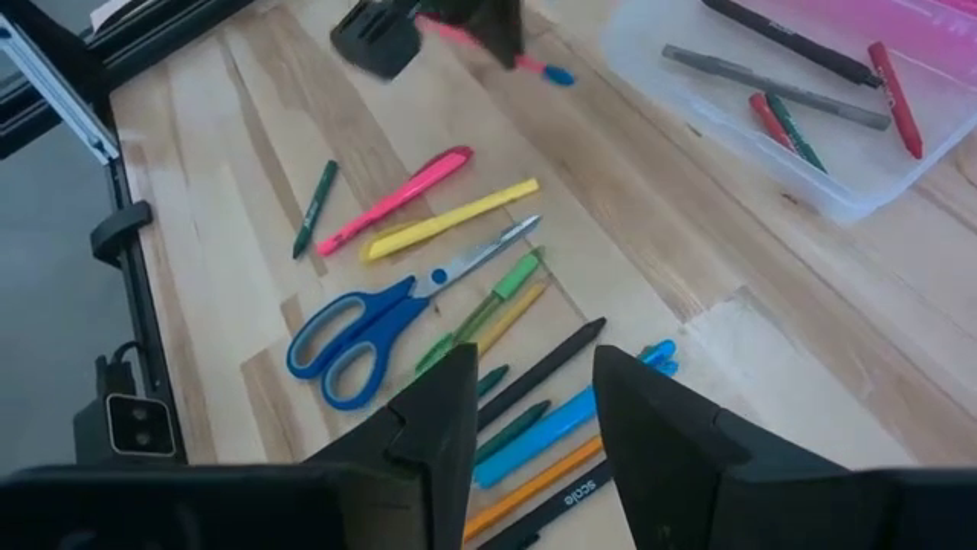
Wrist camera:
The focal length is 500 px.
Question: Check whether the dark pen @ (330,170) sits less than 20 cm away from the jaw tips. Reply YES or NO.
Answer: NO

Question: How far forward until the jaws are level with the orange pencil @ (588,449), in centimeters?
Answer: 12.6

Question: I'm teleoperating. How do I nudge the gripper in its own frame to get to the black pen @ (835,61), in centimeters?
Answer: right by 21.5; up by 7.6; forward by 25.5

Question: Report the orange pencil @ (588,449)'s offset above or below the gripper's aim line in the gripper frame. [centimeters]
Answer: down by 12.7

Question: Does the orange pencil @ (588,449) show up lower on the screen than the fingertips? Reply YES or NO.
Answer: YES

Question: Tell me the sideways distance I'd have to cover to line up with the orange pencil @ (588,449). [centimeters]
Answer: right by 4.3

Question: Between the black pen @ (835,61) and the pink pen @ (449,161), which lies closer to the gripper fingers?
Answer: pink pen

